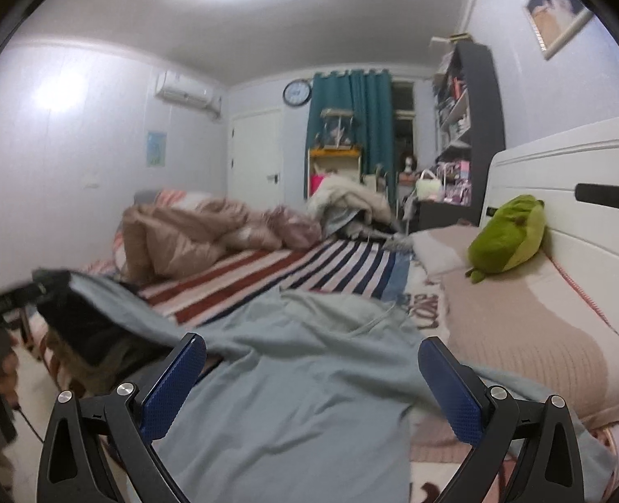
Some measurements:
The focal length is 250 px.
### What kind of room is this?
It is a bedroom.

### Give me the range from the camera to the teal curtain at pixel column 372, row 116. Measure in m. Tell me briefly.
Somewhere near 2.86 metres.

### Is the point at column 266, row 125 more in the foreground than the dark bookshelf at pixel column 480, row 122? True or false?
False

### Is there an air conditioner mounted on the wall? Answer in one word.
Yes

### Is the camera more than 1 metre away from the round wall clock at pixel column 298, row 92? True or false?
True

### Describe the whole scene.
A gray-blue garment is spread out on a bed in front of two black gripper arms with blue pads. Behind it are striped bedding, a heap of rumpled brownish-pink bedding and a green plush toy resting near the white headboard. At the back of the room are a white door, a round clock, a teal curtain and a tall dark shelf.

